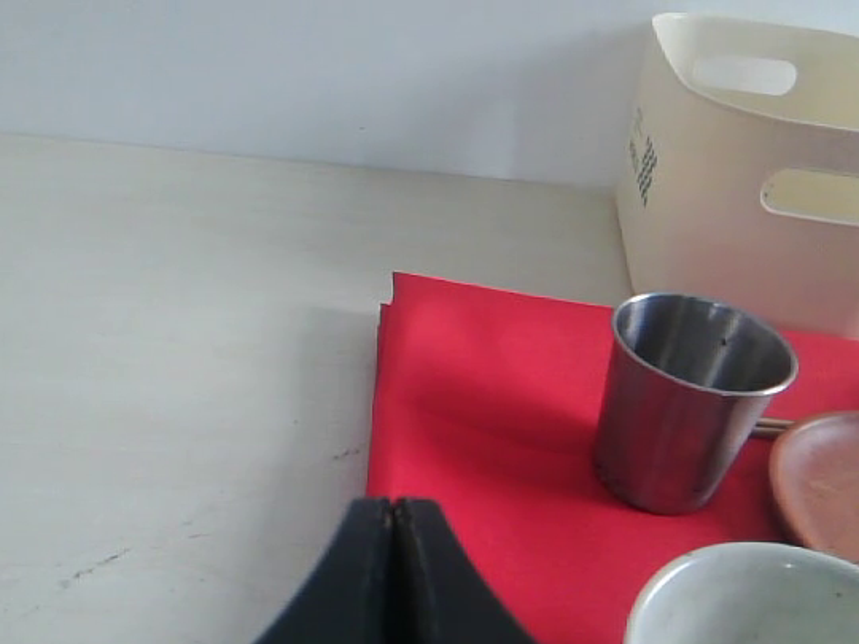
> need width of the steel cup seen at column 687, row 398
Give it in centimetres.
6.4 centimetres.
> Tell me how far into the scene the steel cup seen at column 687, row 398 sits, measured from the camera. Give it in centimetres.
31.3 centimetres.
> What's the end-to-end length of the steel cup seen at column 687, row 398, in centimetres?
9.8 centimetres.
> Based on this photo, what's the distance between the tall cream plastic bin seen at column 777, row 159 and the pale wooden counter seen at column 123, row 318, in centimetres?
37.7 centimetres.
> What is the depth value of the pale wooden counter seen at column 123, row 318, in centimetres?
46.9 centimetres.
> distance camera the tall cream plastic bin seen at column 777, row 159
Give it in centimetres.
41.9 centimetres.
